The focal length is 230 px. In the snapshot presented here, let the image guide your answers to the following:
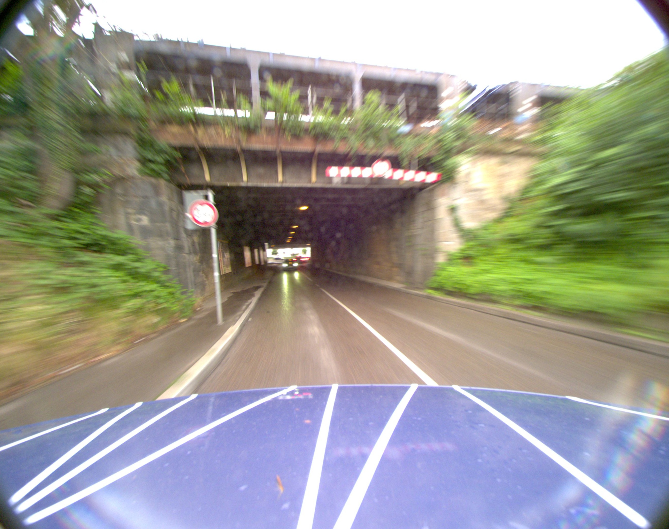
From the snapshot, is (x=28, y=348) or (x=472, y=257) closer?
(x=28, y=348)

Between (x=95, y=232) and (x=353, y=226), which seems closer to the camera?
(x=95, y=232)

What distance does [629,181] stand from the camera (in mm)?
4561

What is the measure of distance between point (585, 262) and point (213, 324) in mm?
9379

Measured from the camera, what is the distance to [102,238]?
5647mm

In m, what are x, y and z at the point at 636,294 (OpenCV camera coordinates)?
(5.24, 0.47, 4.10)

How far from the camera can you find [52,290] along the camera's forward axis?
377cm

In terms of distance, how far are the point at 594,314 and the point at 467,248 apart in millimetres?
4793

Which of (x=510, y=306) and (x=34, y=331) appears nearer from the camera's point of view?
(x=34, y=331)

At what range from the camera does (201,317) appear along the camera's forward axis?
7.15 m

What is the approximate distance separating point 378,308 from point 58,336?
6950mm

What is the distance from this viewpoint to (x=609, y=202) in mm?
4508

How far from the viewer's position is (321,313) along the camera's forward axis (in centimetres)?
764

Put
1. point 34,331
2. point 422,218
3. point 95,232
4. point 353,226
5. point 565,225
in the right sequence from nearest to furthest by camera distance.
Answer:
point 34,331
point 565,225
point 95,232
point 422,218
point 353,226

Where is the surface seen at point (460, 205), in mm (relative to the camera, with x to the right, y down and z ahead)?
(4677, -2284, 8808)

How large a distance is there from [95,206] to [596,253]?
12.5 metres

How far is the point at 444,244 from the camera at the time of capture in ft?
28.6

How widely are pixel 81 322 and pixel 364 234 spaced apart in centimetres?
1446

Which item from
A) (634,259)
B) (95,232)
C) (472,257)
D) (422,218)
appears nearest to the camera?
(634,259)

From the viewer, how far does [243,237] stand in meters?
19.4

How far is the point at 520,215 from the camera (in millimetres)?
8880

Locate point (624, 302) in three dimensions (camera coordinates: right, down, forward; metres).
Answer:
(4.78, 0.58, 3.89)

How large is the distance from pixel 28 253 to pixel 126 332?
2333mm
